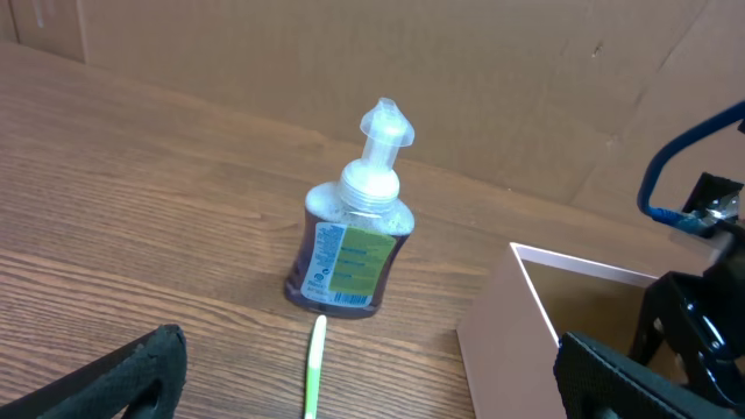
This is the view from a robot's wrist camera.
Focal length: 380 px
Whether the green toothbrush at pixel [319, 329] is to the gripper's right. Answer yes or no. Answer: No
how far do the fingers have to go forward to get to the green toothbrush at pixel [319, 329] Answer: That'd be 14.5 centimetres.
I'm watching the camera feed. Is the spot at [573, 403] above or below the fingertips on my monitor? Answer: In the shot, the spot at [573, 403] is below the fingertips.
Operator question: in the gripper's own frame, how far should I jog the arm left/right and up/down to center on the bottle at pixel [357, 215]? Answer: The gripper should go 1.1 centimetres left and 4.4 centimetres down.
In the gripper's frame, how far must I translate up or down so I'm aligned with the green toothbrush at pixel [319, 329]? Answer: The gripper should go 13.3 centimetres down.
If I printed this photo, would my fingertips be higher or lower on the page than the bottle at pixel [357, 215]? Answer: The fingertips are lower in the photo.
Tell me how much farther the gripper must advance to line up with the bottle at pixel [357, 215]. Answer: Roughly 15.8 centimetres ahead of the tips.
